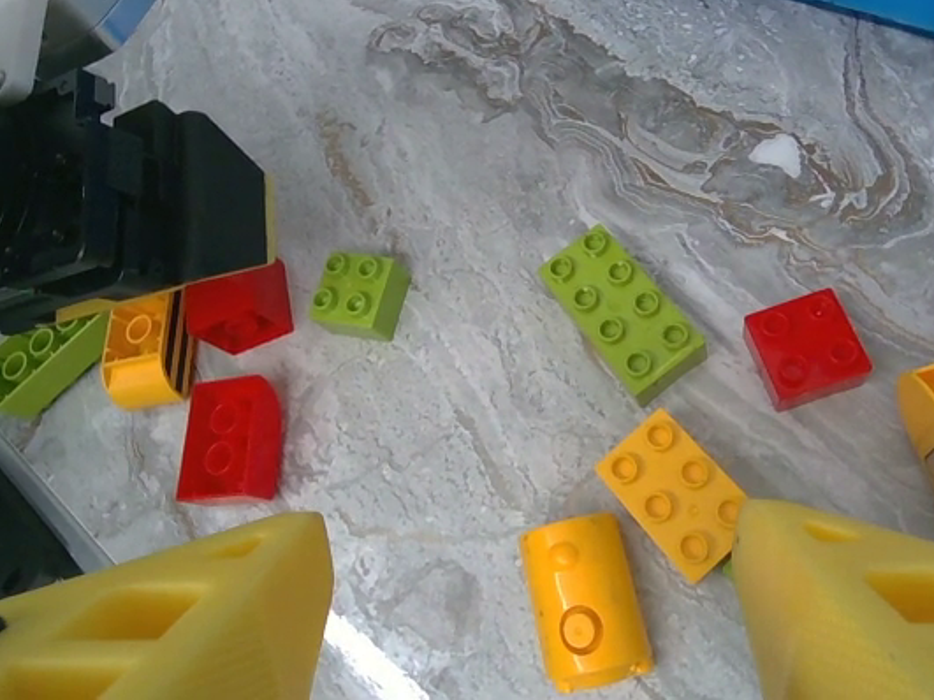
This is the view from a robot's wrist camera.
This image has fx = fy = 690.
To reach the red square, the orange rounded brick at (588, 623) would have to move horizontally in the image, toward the right.
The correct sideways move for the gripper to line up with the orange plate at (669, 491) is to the right.
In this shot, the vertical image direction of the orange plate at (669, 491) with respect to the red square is down.
